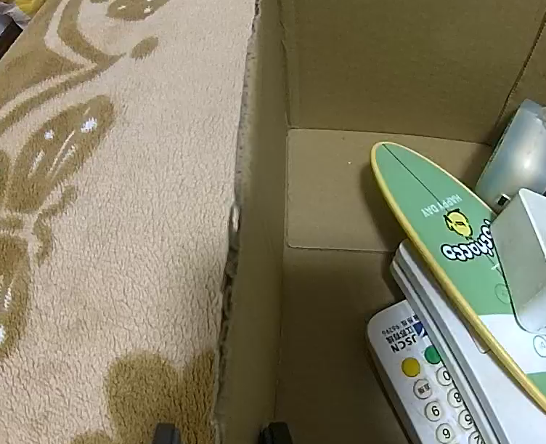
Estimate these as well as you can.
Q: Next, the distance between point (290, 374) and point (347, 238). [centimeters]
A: Roughly 6.7 centimeters.
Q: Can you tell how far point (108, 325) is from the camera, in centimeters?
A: Roughly 20.8 centimeters.
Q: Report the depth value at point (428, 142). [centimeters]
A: Roughly 22.5 centimeters.
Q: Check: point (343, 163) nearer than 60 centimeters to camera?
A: Yes.
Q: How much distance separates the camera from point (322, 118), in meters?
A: Roughly 0.227 meters.
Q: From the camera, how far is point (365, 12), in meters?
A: Roughly 0.164 meters.
